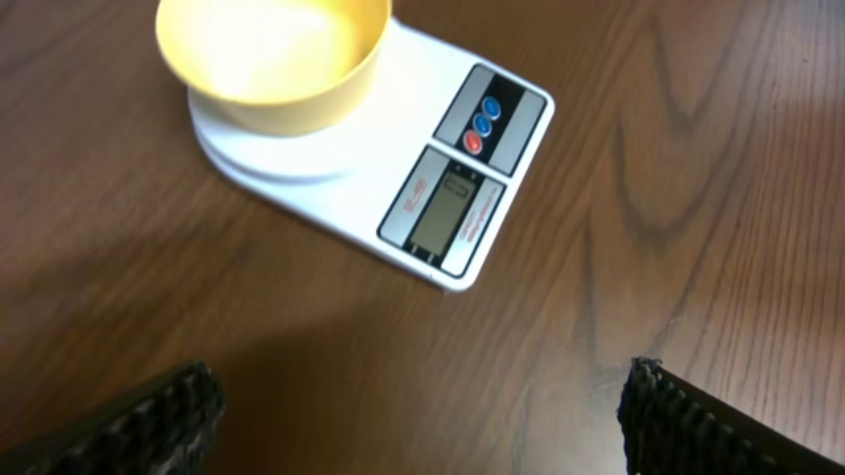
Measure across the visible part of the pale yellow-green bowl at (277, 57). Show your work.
Physical size ≈ 9.7 cm
Edges: (169, 67), (374, 67)
Size in the image = 374 − 169 = 205 px
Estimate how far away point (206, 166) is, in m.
0.280
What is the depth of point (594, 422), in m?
0.227
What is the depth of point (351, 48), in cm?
26.0
